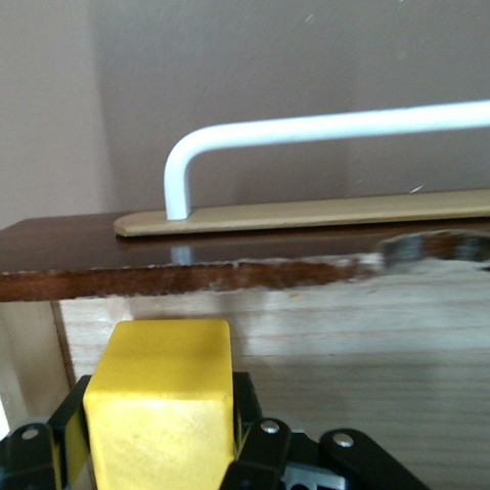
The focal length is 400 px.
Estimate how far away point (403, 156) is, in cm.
25.9
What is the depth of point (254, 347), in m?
0.187
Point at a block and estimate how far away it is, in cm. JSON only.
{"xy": [160, 393], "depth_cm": 13.1}
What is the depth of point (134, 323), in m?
0.173
